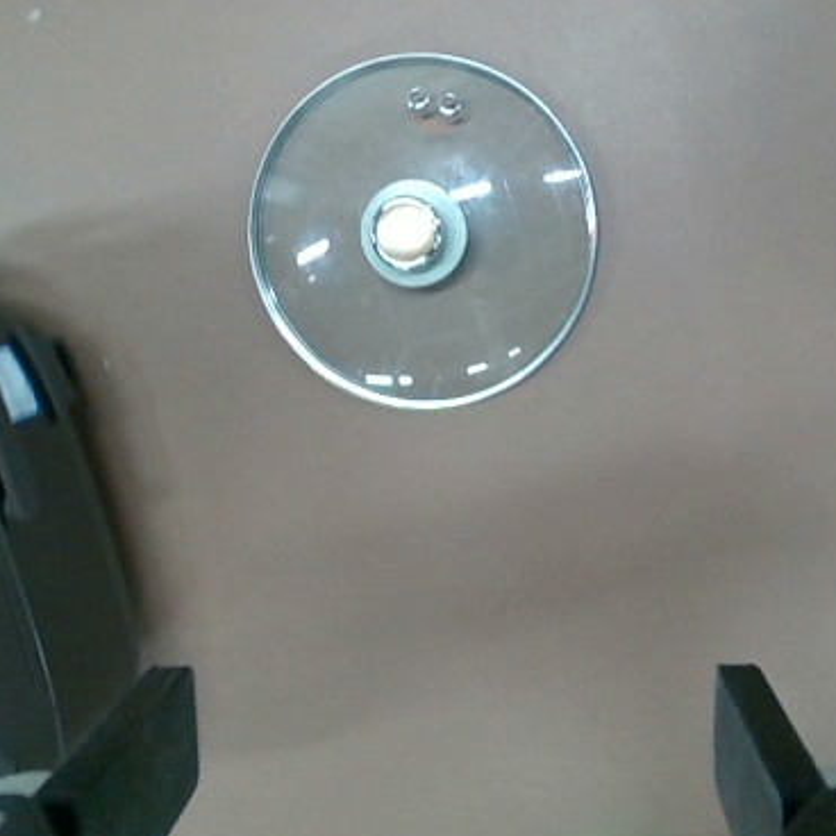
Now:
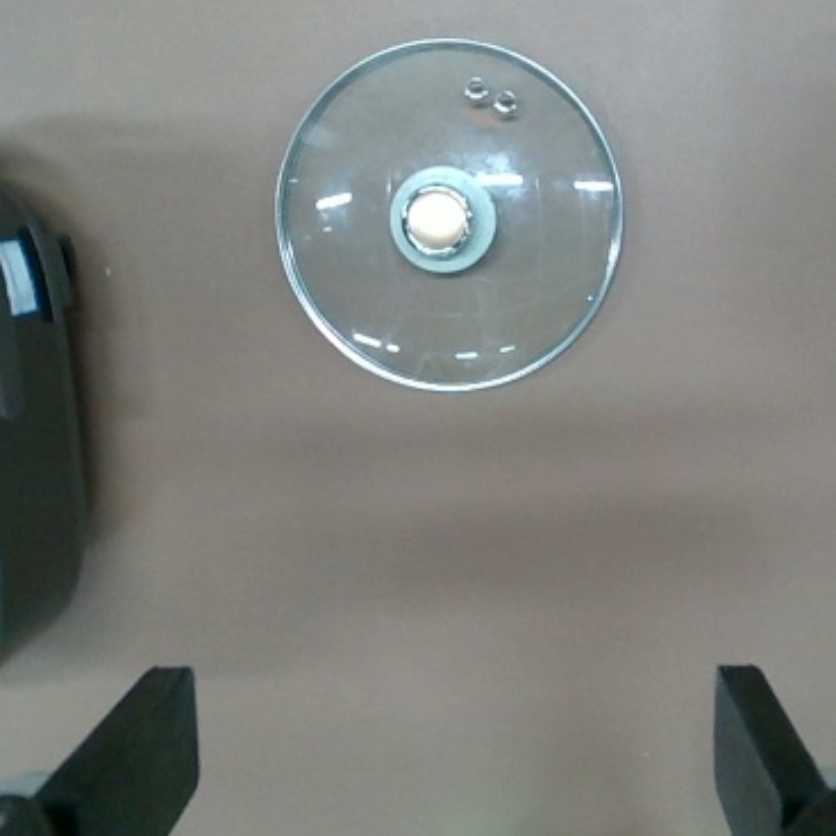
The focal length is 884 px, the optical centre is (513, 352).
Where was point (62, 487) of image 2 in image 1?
[101, 583]
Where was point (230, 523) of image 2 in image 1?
[277, 587]
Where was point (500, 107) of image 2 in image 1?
[446, 111]
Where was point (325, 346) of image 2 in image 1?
[332, 390]
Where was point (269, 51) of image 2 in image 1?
[213, 113]
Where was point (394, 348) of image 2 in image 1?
[406, 380]
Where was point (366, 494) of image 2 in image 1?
[404, 527]
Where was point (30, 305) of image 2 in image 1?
[30, 407]
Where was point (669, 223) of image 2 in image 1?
[640, 186]
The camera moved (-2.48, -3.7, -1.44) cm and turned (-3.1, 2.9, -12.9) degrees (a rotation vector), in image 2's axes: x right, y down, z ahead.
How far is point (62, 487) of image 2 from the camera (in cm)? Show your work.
In image 1: (101, 583)
Lens distortion: small
Corrected for the turn = (101, 583) rotated by (3.1, -2.9, 12.9) degrees = (13, 434)
Disparity in y = 434 - 487 = -53 px
Pixels from centre = 434 - 352 = 82 px
Depth = (focal length * move down - pixels from centre * move ahead) / disparity = (884 * (-3.7) - 82 * (-1.44)) / (-53) = (-3270.8 - (-118.08)) / (-53) = -3152.72 / (-53) = 59.5 cm
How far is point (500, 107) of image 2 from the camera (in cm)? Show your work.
In image 1: (446, 111)
Lens distortion: small
Corrected for the turn = (446, 111) rotated by (3.1, -2.9, 12.9) degrees = (462, 44)
Disparity in y = 44 - 107 = -63 px
Pixels from centre = 44 - 352 = -308 px
Depth = (focal length * move down - pixels from centre * move ahead) / disparity = (884 * (-3.7) - (-308) * (-1.44)) / (-63) = (-3270.8 - 443.52) / (-63) = -3714.32 / (-63) = 59.0 cm
